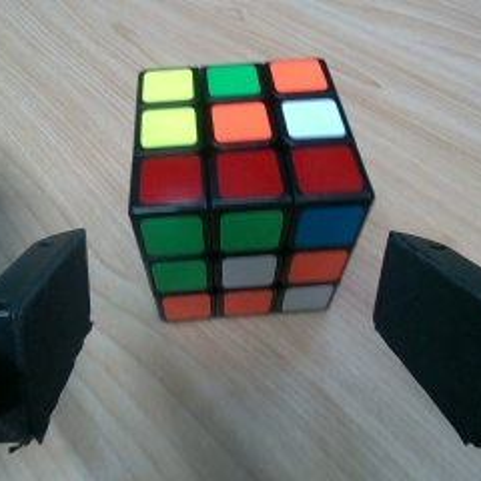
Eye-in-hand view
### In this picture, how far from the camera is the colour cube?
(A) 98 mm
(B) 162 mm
A

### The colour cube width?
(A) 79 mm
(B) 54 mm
B

